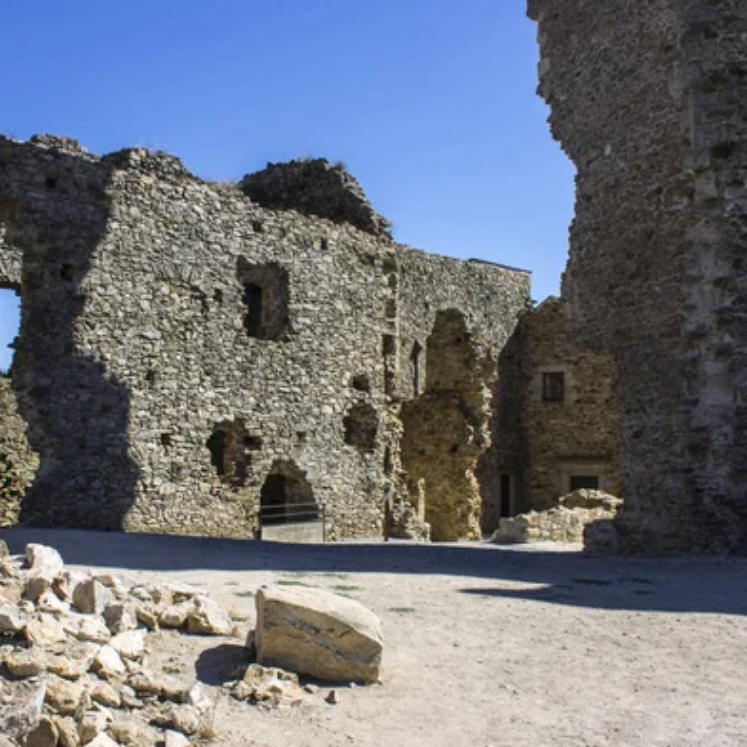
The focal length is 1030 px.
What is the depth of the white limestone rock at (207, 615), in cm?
577.7
